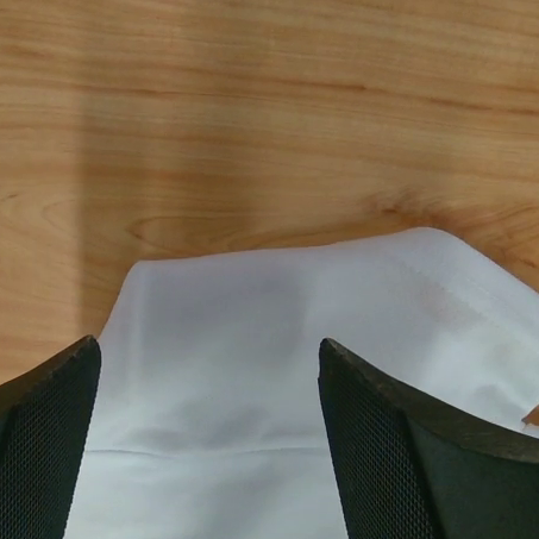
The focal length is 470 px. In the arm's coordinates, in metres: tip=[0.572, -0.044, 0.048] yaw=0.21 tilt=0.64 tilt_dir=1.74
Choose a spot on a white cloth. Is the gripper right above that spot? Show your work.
White cloth: at (207, 472)
Going straight down, the gripper lands at: (206, 325)
Gap right in the image ≈ 0.001 m
Gap up in the image ≈ -0.067 m
Image right, in the arm's axes = (cos(yaw), sin(yaw)) = (cos(0.21), sin(0.21)) = (0.978, 0.208)
Image up, in the arm's axes = (-sin(yaw), cos(yaw)) = (-0.208, 0.978)
Move = gap right * image right + gap up * image up = 0.001 * (0.978, 0.208) + (-0.067) * (-0.208, 0.978) = (0.015, -0.065) m
Target = tip + move = (0.572, -0.044) + (0.015, -0.065) = (0.587, -0.109) m
Distance to move = sqrt(0.015^2 + (-0.065)^2) = 0.067 m
Lined up (within 0.02 m)? 0.067 >= 0.02, so no
